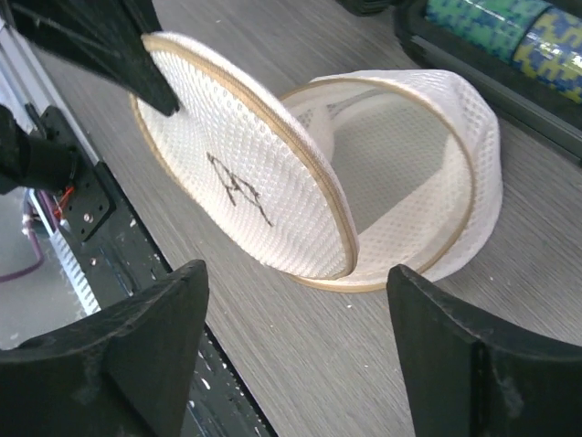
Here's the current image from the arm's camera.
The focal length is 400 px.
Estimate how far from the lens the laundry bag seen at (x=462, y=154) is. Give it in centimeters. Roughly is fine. 21cm
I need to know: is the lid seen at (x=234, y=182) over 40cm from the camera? No
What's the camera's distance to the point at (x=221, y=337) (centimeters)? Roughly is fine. 39cm
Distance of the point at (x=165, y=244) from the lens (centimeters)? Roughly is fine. 43cm
